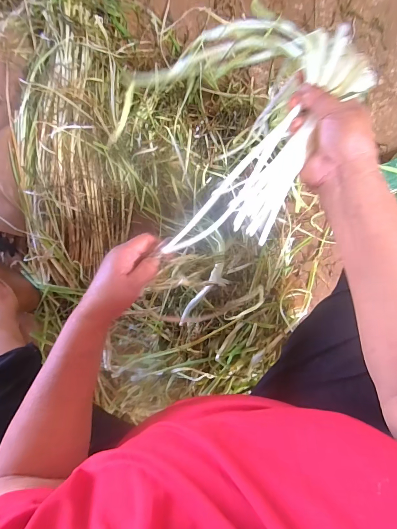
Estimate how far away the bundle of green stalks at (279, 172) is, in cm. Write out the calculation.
Opposite edges: (130, 81), (376, 81)
True span ≈ 27.7 cm
Apparent span = 376 - 130 = 246 px
Focal length ≈ 310 px
Depth = focal length * true span / apparent span = 310 * 27.7 / 246 = 34.9 cm
